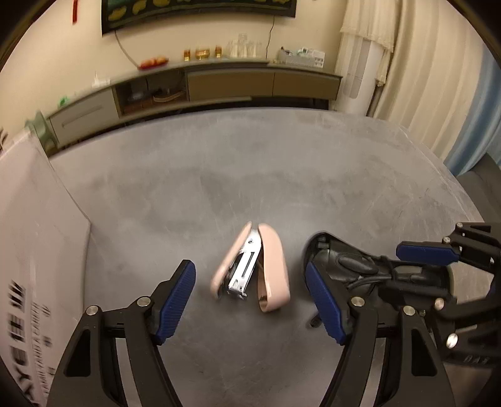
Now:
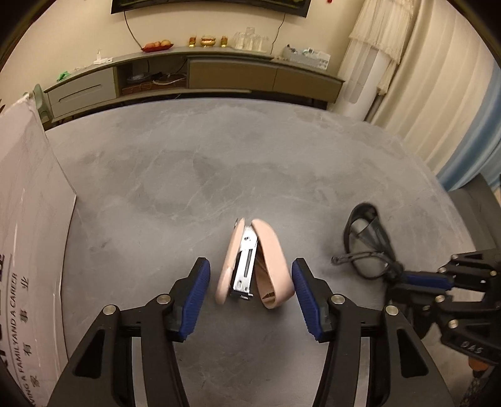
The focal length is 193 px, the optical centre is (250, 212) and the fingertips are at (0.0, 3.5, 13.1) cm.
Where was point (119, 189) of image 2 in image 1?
[131, 212]
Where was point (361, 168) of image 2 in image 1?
[368, 165]
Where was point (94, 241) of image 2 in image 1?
[111, 265]
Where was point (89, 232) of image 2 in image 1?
[105, 256]
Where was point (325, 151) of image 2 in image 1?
[330, 153]
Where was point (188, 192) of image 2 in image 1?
[198, 209]
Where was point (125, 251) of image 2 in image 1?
[142, 272]
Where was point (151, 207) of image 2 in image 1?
[163, 227]
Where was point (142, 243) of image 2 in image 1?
[158, 263]
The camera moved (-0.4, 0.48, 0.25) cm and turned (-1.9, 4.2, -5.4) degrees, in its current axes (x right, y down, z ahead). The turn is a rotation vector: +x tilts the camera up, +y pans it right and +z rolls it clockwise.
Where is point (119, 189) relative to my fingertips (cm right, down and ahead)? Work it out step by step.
In image 1: (131, 212)
Lens distortion: too large to triangulate
Estimated depth ~ 15.4 cm
Right of the camera ~ -12.6 cm
Down from the camera ~ -2.2 cm
From the fingertips = (right, down, depth) - fingertips = (-12.6, -2.2, 15.4) - (0.0, 3.5, 13.1) = (-12.6, -5.7, 2.3) cm
Between the fingers? no
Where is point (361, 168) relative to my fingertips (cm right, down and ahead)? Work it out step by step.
In image 1: (368, 165)
Lens distortion: too large to triangulate
Estimated depth ~ 24.8 cm
Right of the camera ~ 16.6 cm
Down from the camera ~ -6.6 cm
From the fingertips = (right, down, depth) - fingertips = (16.6, -6.6, 24.8) - (0.0, 3.5, 13.1) = (16.6, -10.1, 11.7) cm
Between the fingers? no
